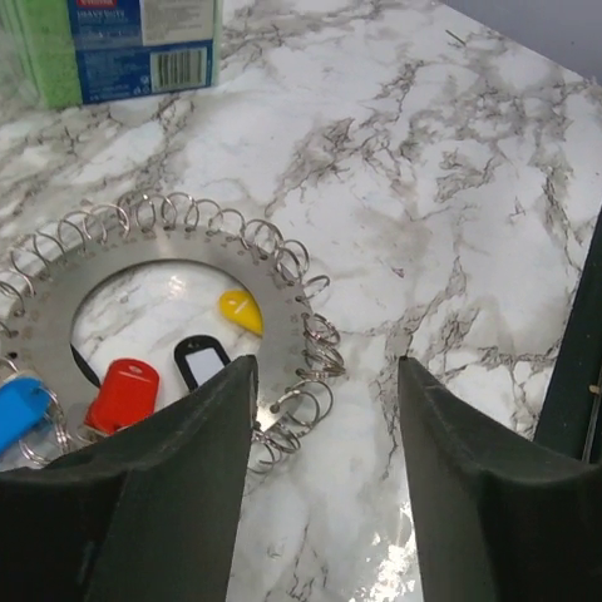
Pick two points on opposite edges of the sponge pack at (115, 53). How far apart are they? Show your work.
Physical size: about 12.1 cm
Edges: (16, 53), (217, 53)
Apparent size = 217 - 16 = 201 px
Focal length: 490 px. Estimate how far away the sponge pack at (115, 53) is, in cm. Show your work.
Depth = focal length * physical size / apparent size = 490 * 12.1 / 201 = 29.5 cm
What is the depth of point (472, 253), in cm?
33.0
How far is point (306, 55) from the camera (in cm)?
42.4
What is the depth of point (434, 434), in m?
0.09
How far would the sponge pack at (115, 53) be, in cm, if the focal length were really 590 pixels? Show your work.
Depth = focal length * physical size / apparent size = 590 * 12.1 / 201 = 35.5 cm
